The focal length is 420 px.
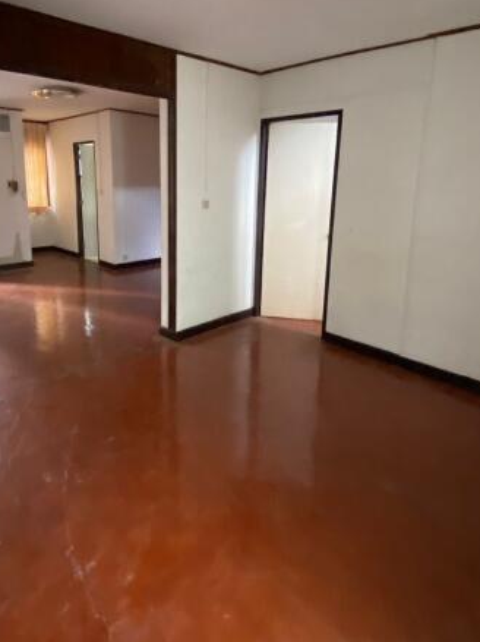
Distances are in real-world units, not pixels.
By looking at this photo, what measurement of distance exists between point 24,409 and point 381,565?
7.10 feet

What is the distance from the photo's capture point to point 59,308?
15.1 feet

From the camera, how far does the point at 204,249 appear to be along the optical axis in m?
3.88

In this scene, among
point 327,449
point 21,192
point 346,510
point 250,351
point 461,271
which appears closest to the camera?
point 346,510

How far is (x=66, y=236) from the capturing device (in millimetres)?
7185

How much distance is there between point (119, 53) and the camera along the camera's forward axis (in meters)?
2.68

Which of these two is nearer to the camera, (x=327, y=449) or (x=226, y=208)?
(x=327, y=449)

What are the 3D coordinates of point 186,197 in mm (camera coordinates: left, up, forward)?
(479, 1110, 3542)

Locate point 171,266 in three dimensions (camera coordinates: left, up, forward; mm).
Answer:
(621, 513, 3675)

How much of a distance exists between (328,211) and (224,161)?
1228 mm

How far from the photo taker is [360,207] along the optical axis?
351 centimetres

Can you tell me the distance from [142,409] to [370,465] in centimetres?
140

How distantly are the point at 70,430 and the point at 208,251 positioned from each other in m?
2.03

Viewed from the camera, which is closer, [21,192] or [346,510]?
[346,510]

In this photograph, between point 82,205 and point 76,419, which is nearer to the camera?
point 76,419

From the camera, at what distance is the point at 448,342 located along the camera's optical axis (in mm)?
3350

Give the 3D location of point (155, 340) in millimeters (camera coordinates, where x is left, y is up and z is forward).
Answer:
(793, -155, 3876)

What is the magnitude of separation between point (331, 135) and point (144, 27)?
86.1 inches

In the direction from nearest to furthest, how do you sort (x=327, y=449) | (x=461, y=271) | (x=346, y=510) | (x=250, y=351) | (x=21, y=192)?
(x=346, y=510) → (x=327, y=449) → (x=461, y=271) → (x=250, y=351) → (x=21, y=192)

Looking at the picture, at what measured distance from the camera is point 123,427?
2.64m

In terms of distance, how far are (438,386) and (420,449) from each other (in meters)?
0.88

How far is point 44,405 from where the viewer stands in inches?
110

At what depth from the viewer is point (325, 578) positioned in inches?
72.5
